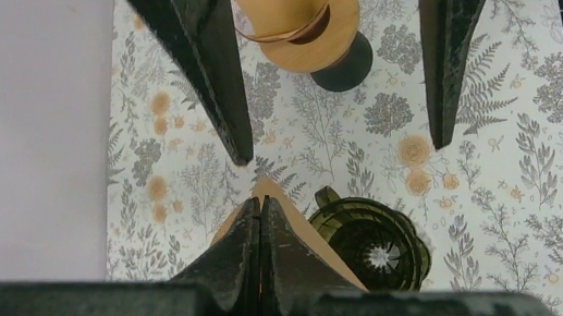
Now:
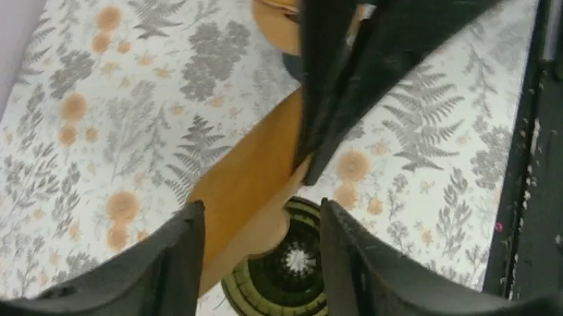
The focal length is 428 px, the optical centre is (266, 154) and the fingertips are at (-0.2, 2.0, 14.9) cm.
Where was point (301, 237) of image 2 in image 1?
[372, 234]
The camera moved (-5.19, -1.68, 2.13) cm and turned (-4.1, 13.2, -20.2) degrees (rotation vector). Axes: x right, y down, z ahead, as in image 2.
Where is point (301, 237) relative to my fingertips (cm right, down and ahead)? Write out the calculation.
Same point in image 1: (372, 234)
Lens distortion: small
With the camera's turn undone = (372, 234) rotated by (4.1, -13.2, 20.2) degrees = (245, 215)
Shift in x = 245 - 301 = -56 px
Pixels from centre = 245 - 266 = -21 px
Depth = (focal length * move right - pixels from centre * move ahead) / shift = (428 * (-5.19) - (-21) * 2.13) / (-56) = (-2221.32 - (-44.73)) / (-56) = -2176.59 / (-56) = 38.9 cm
Right of the camera = (x - centre x) * depth / focal length = (301 - 266) * 38.9 / 428 = 3.2 cm
Down from the camera = (y - centre y) * depth / focal length = (237 - 154) * 38.9 / 428 = 7.5 cm
Offset = (right, down, depth) - fingertips = (3.2, 7.5, 38.9) - (-0.2, 2.0, 14.9) = (3.4, 5.5, 24.0) cm
Between the fingers? no
